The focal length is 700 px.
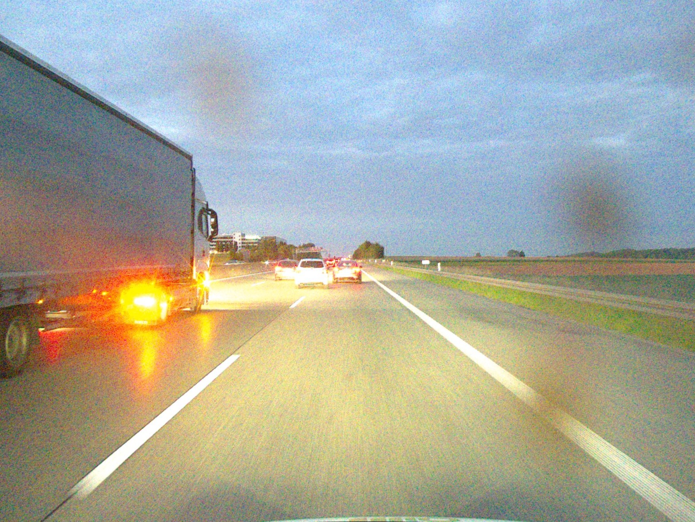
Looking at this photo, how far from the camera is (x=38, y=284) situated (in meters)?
9.48

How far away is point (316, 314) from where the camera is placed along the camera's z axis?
63.1 feet

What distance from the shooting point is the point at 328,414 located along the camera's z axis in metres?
6.98

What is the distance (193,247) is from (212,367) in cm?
890

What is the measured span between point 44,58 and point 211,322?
8.41m

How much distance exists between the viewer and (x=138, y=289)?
14242 mm

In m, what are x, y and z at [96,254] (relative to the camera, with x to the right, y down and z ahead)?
(-4.09, -0.10, 11.57)

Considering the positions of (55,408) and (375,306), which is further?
(375,306)

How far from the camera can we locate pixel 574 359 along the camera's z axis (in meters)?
10.7

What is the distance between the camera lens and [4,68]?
27.9ft

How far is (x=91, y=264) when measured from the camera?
11.3 metres

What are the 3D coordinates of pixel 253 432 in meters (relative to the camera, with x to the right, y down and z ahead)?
(-0.82, 1.42, 6.13)

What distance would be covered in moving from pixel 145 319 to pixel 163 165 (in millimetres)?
3277

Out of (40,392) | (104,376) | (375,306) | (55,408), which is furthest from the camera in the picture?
(375,306)

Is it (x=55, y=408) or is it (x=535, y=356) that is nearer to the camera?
(x=55, y=408)

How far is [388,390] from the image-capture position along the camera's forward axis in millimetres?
8164

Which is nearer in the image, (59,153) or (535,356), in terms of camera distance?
(59,153)

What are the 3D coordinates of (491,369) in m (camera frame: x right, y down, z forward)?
(2.01, 1.45, 9.78)

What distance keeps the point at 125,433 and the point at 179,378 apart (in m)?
2.75

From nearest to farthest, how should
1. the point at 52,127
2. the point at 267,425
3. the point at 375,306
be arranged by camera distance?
1. the point at 267,425
2. the point at 52,127
3. the point at 375,306

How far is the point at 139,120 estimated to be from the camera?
13614mm

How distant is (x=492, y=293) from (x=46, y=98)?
22.5 meters

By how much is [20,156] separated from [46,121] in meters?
0.85
